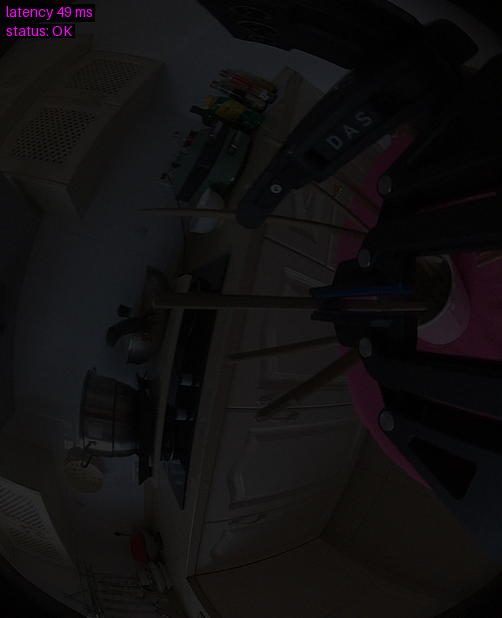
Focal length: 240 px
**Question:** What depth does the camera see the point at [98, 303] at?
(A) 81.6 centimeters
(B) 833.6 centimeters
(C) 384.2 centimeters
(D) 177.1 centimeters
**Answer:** A

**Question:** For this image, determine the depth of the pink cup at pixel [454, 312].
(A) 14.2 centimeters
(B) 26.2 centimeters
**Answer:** A

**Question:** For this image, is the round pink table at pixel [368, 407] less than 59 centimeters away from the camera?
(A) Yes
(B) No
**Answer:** A

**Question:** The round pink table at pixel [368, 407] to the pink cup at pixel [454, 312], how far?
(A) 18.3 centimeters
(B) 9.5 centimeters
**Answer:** A

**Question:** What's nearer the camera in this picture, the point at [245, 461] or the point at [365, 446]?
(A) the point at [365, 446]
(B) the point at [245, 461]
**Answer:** B

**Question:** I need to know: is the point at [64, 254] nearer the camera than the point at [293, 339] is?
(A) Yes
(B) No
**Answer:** B

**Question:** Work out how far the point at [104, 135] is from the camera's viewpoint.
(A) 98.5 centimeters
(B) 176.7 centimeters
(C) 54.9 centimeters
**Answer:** C

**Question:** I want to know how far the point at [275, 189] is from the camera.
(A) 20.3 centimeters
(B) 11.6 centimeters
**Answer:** B

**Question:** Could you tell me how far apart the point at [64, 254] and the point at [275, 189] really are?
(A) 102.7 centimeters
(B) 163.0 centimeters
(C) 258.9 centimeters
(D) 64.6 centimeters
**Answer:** A

